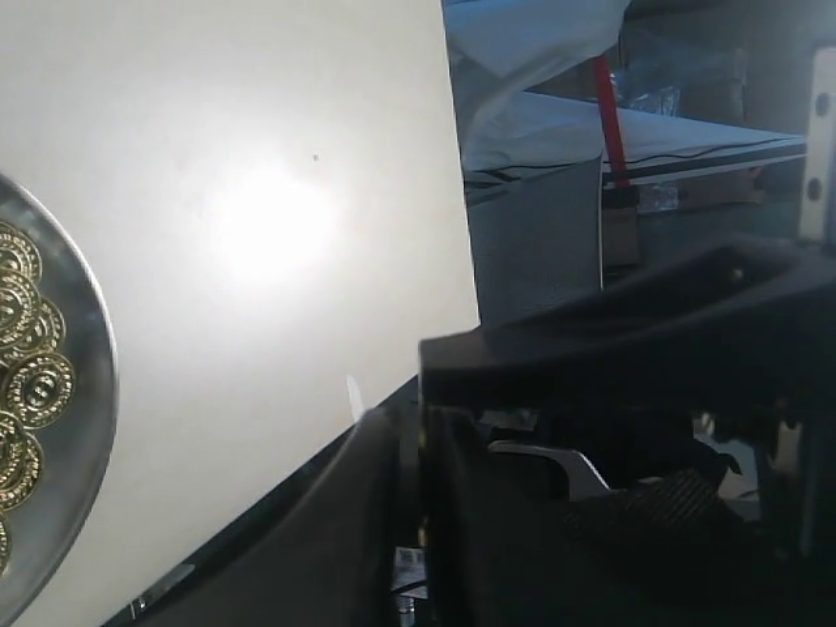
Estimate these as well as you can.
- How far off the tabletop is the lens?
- The camera is at 10.7 in.
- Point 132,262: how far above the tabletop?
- Its height is 0.0 in.
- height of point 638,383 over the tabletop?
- It's 10.4 in up.
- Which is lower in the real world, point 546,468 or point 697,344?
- It's point 546,468.
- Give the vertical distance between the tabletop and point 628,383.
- It's 10.3 in up.
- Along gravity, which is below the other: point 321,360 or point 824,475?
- It's point 321,360.
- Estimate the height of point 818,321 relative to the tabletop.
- Its height is 11.5 in.
